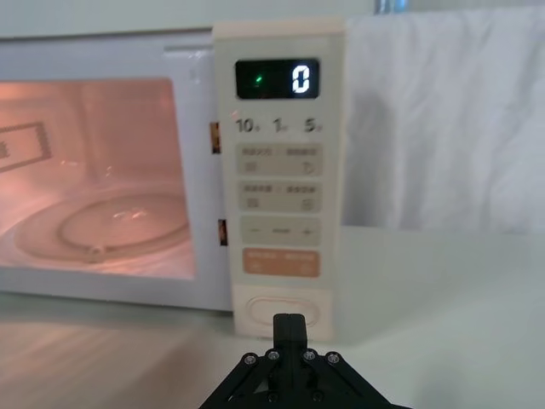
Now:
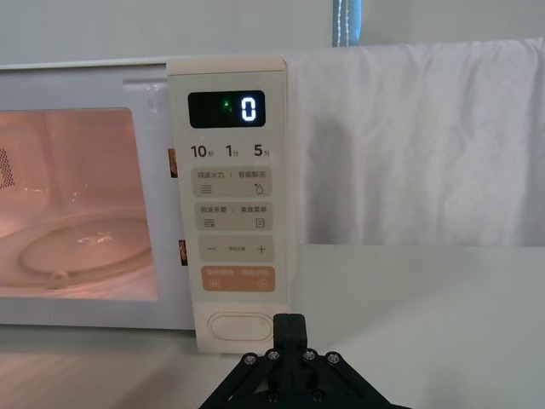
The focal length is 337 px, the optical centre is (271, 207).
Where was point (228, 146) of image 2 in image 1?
[277, 121]
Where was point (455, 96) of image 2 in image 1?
[514, 70]
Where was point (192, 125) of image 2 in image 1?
[239, 96]
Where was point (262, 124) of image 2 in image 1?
[315, 97]
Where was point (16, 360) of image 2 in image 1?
[58, 330]
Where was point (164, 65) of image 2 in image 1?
[210, 29]
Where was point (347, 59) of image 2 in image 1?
[395, 28]
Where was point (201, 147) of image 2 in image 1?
[247, 121]
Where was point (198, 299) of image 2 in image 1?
[238, 281]
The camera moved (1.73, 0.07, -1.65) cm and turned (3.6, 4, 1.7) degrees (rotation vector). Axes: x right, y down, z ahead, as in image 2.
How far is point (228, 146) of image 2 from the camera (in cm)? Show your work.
Match in image 1: (277, 121)
Lens distortion: small
With the camera's turn undone = (277, 121) rotated by (-3.6, -4, -1.7) degrees = (251, 143)
Shift in x = 251 - 228 = 23 px
Pixels from centre = 251 - 271 = -20 px
Depth = (focal length * move right - pixels from centre * move ahead) / shift = (337 * 1.73 - (-20) * (-1.65)) / 23 = (583.01 - 33) / 23 = 550.01 / 23 = 23.9 cm
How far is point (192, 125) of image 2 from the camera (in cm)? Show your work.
Match in image 1: (239, 96)
Lens distortion: small
With the camera's turn undone = (239, 96) rotated by (-3.6, -4, -1.7) degrees = (213, 119)
Shift in x = 213 - 192 = 21 px
Pixels from centre = 213 - 271 = -58 px
Depth = (focal length * move right - pixels from centre * move ahead) / shift = (337 * 1.73 - (-58) * (-1.65)) / 21 = (583.01 - 95.7) / 21 = 487.31 / 21 = 23.2 cm
